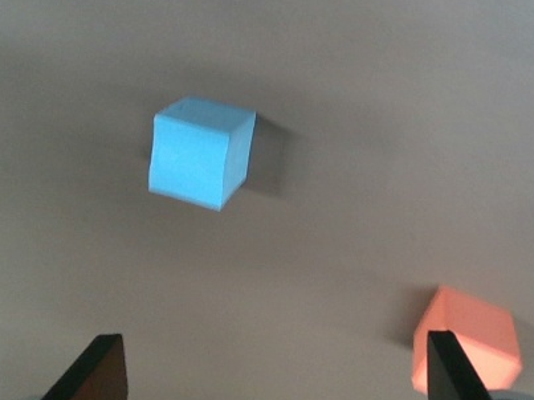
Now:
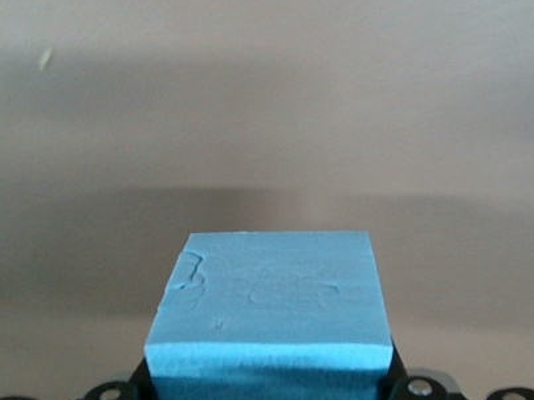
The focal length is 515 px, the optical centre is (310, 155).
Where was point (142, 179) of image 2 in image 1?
[216, 22]
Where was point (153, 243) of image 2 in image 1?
[216, 65]
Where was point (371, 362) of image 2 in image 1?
moved
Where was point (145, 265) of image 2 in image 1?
[209, 79]
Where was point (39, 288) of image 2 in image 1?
[143, 80]
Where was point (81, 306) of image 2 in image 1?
[166, 98]
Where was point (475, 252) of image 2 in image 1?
[423, 117]
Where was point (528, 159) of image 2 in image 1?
[472, 59]
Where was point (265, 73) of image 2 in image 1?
out of view
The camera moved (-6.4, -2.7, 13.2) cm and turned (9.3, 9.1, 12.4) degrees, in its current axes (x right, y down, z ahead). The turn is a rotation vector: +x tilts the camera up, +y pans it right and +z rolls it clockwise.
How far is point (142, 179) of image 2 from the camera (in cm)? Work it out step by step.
Same point in image 1: (216, 22)
Lens distortion: small
Corrected for the turn = (216, 22) rotated by (-9.3, -9.1, -12.4) degrees = (114, 136)
Disparity in y = 136 - 179 = -43 px
Pixels from centre = 136 - 155 = -19 px
Depth = (focal length * move down - pixels from centre * move ahead) / disparity = (515 * (-2.7) - (-19) * 13.2) / (-43) = (-1390.5 - (-250.8)) / (-43) = -1139.7 / (-43) = 26.5 cm
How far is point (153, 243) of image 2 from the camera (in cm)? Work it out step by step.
Same point in image 1: (216, 65)
Lens distortion: small
Corrected for the turn = (216, 65) rotated by (-9.3, -9.1, -12.4) degrees = (121, 179)
Disparity in y = 179 - 243 = -64 px
Pixels from centre = 179 - 155 = 24 px
Depth = (focal length * move down - pixels from centre * move ahead) / disparity = (515 * (-2.7) - 24 * 13.2) / (-64) = (-1390.5 - 316.8) / (-64) = -1707.3 / (-64) = 26.7 cm
